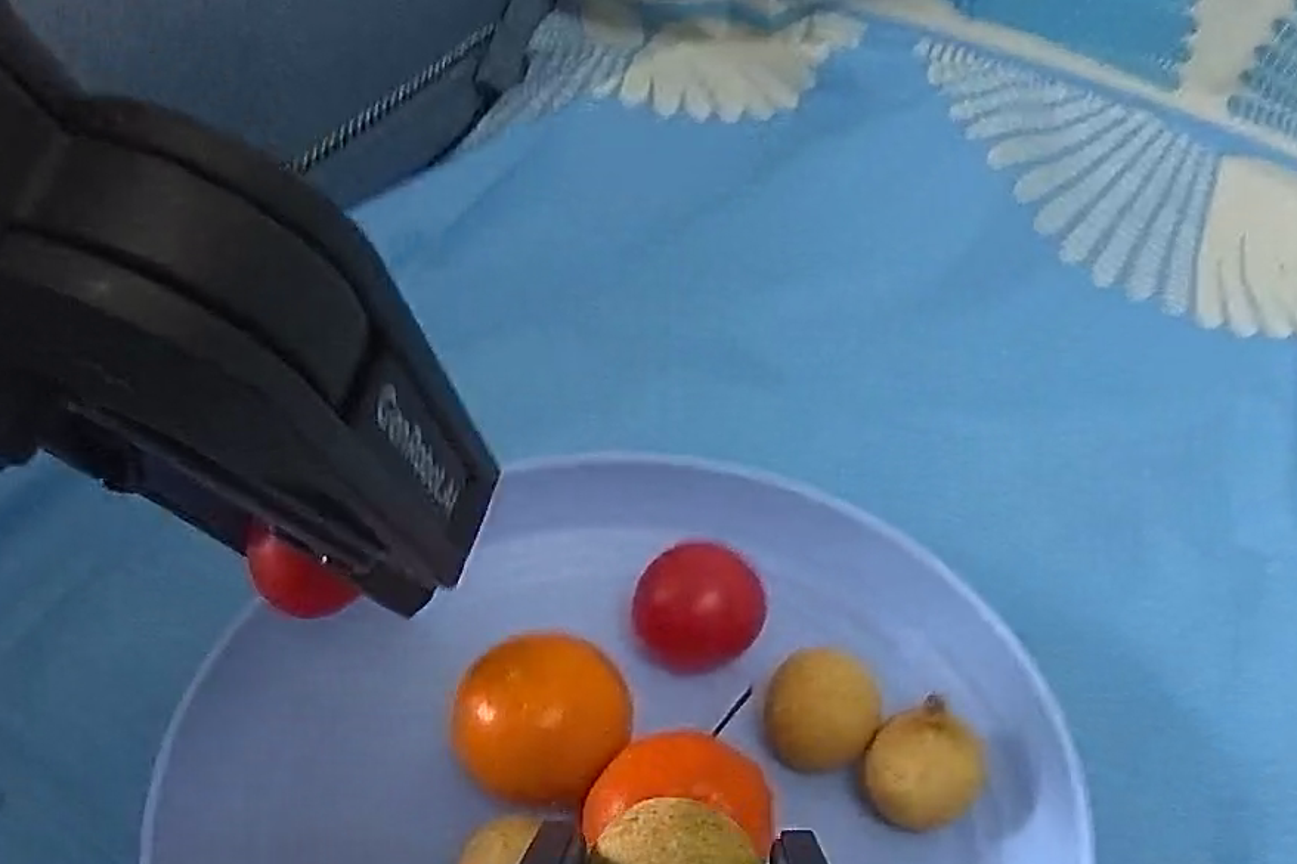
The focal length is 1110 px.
- Of two statements, 'the plate at 310,787 is left of the centre' and 'the plate at 310,787 is right of the centre', which is true, the second or the first?
- the first
- Suppose the right side of the image were blacked out. Would the part of the plate at 310,787 be hidden?
- no
